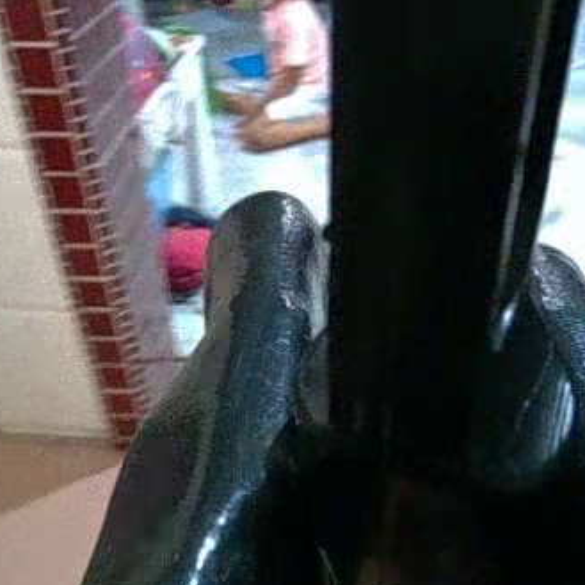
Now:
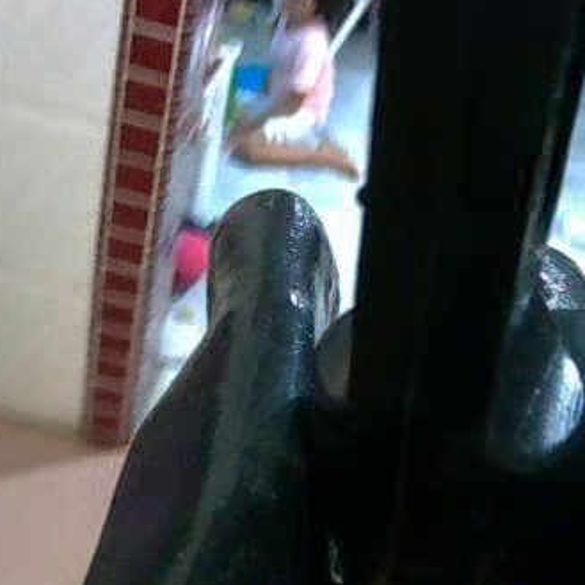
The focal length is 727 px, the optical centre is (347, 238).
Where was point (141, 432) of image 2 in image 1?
on the gripper
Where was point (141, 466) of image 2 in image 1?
on the gripper
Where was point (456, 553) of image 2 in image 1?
on the gripper
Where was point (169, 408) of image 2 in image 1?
on the gripper
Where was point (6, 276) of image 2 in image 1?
out of view
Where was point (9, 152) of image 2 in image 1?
out of view
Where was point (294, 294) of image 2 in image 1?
on the gripper
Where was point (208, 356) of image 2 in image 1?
on the gripper
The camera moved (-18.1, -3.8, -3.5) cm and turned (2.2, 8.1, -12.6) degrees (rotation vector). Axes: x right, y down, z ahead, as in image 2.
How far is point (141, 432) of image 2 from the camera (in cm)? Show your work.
Match in image 1: it moves with the camera, so can't triangulate
Estimated depth ≈ 6.6 cm
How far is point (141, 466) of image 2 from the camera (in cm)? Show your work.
Match in image 1: it moves with the camera, so can't triangulate
Estimated depth ≈ 6.1 cm
